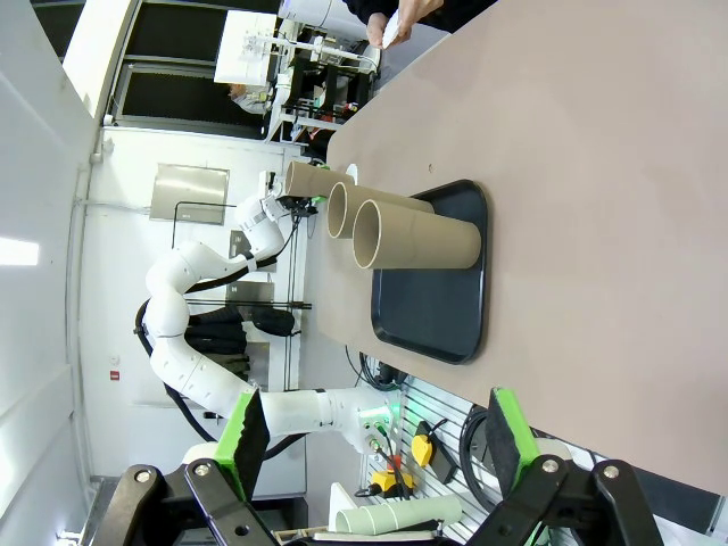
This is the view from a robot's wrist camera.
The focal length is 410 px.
> Find the depth of the spot at (94, 97). (in m)
3.06 m
> Depth to the spot at (238, 362), please. (in m)
4.01 m
> Work out whether the spot at (140, 433) or the spot at (356, 299) is the more distant one.
The spot at (140, 433)
